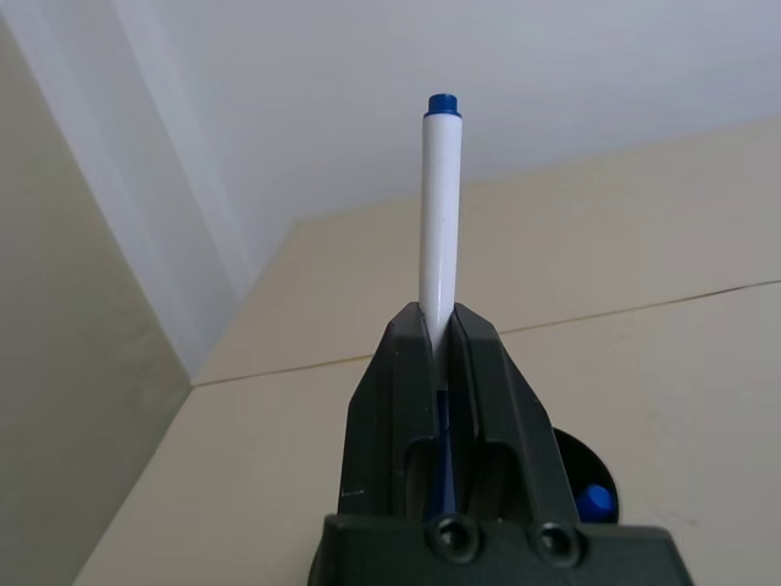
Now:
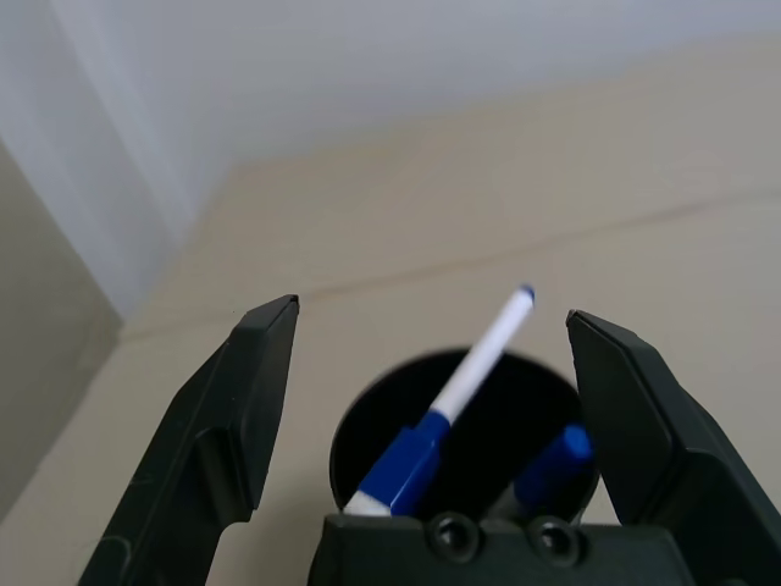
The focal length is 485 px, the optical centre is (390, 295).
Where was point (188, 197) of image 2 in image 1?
[254, 249]
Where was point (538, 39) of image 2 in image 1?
[586, 114]
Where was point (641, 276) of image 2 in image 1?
[683, 349]
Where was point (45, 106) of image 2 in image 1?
[141, 169]
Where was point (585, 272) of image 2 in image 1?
[629, 342]
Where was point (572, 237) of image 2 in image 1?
[617, 307]
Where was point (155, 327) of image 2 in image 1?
[227, 372]
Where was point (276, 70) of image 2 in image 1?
[341, 139]
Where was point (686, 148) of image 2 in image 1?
[730, 223]
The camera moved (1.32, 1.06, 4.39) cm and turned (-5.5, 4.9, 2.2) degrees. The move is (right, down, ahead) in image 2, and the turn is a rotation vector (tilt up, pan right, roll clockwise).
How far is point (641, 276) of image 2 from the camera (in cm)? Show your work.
Match in image 1: (683, 349)
Lens distortion: small
Corrected for the turn = (683, 349) rotated by (5.5, -4.9, -2.2) degrees = (629, 291)
Parallax in y = 291 - 276 = 15 px
Pixels from centre = 291 - 295 = -4 px
Depth = (focal length * move down - pixels from centre * move ahead) / parallax = (485 * 1.06 - (-4) * 4.39) / 15 = (514.1 - (-17.56)) / 15 = 531.66 / 15 = 35.4 cm
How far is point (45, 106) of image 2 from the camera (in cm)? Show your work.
Match in image 1: (141, 169)
Lens distortion: small
Corrected for the turn = (141, 169) rotated by (5.5, -4.9, -2.2) degrees = (71, 121)
Parallax in x = 71 - 45 = 26 px
Pixels from centre = 71 - 390 = -319 px
Depth = (focal length * move right - pixels from centre * move ahead) / parallax = (485 * 1.32 - (-319) * 4.39) / 26 = (640.2 - (-1400.41)) / 26 = 2040.61 / 26 = 78.5 cm
